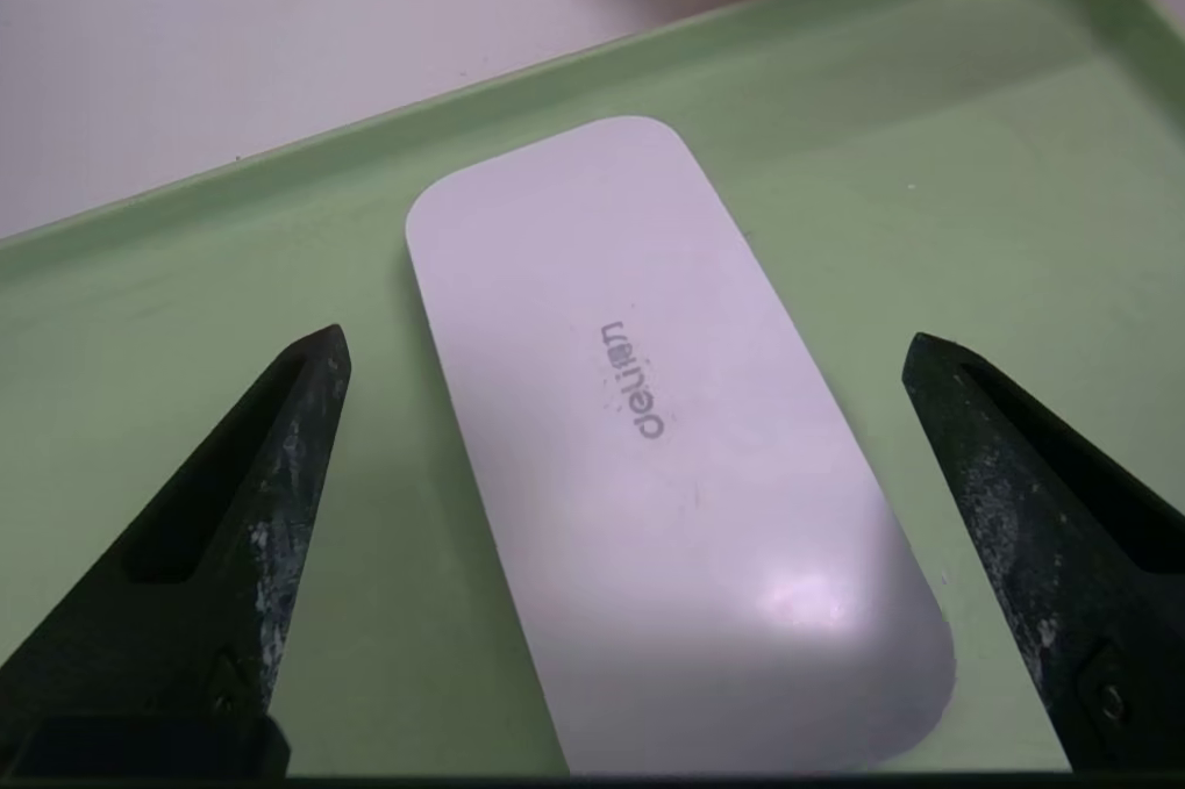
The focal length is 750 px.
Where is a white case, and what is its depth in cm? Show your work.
Location: (640, 451)
Endpoints: (489, 525), (839, 408)
Span in pixels = √((839 − 489)² + (525 − 408)²) = 369 px
Actual span ≈ 6.0 cm
Distance = focal length × actual span / span in pixels = 750 × 6.0 / 369 = 12.2 cm
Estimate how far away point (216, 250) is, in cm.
19.1
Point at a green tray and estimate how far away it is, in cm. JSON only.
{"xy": [990, 220], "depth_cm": 16.7}
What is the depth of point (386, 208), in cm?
18.9
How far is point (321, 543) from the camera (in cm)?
15.4
